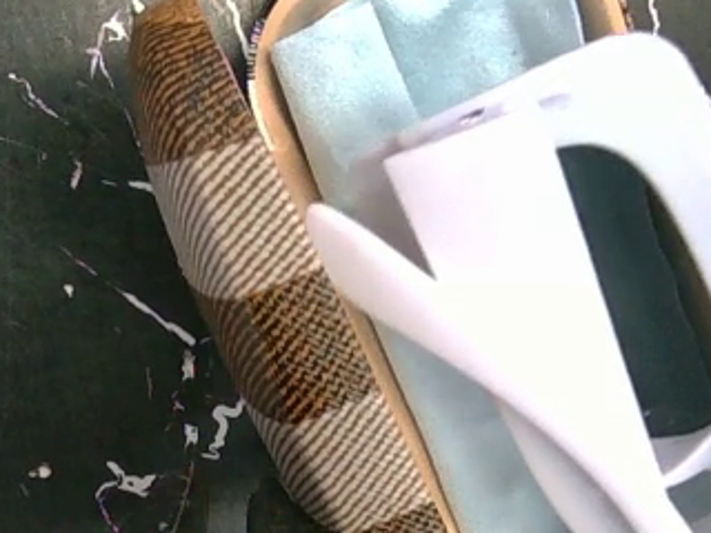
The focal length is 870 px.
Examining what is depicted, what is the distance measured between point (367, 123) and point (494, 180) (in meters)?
0.04

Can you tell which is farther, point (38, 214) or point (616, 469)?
point (38, 214)

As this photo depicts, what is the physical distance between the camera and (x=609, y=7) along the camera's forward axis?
0.15m

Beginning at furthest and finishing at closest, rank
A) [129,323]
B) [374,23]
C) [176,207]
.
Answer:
[129,323] > [374,23] > [176,207]

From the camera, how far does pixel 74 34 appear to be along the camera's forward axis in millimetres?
157

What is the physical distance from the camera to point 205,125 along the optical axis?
0.09 meters

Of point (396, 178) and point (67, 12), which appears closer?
point (396, 178)

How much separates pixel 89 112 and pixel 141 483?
76mm

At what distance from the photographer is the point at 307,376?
9.9cm

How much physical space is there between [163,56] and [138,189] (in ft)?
0.23

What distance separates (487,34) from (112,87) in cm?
6.6

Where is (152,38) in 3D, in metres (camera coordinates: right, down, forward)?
(-0.023, -0.025, 0.099)

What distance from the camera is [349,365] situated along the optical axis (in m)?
0.10

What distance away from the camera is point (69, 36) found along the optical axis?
157 millimetres

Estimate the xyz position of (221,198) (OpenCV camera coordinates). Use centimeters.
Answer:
(-1.5, -0.7, 9.4)

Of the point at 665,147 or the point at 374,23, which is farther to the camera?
the point at 374,23

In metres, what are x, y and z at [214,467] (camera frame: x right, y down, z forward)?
(-0.030, 0.042, 0.179)

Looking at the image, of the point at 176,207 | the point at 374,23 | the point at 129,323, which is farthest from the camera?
the point at 129,323

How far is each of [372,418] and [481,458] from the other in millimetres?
53

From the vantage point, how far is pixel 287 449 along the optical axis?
4.06 inches

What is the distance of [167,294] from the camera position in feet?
0.56

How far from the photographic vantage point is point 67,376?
169 mm

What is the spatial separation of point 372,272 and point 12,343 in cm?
8.8
